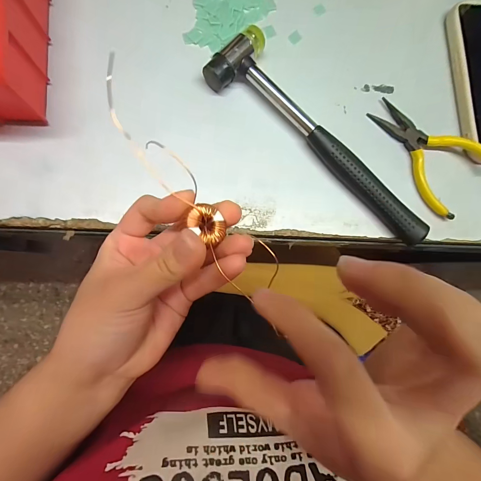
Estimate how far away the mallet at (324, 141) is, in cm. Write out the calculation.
Edges: (234, 37), (412, 244)
Physical size ~ 23.9 cm
Size in the image = sqrt((412 - 234)**2 + (244 - 37)**2) = 273 px
Focal length ~ 270 px
Distance = focal length * physical size / size in the image = 270 * 23.9 / 273 = 23.6 cm
